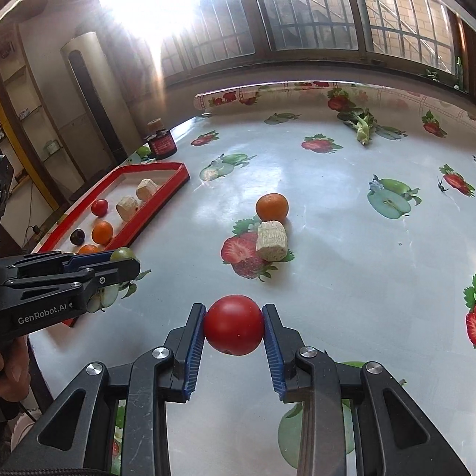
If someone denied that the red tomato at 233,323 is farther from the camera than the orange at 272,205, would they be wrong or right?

right

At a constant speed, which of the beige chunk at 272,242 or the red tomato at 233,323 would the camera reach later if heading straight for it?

the beige chunk

